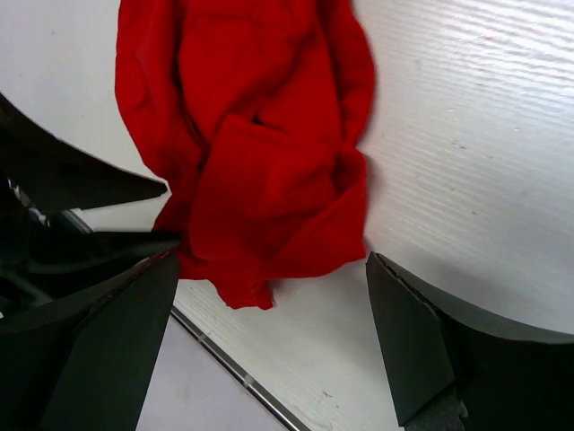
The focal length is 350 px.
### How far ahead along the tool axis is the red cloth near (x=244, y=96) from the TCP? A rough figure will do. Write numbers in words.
eighty-three millimetres

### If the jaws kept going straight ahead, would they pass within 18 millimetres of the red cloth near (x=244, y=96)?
no

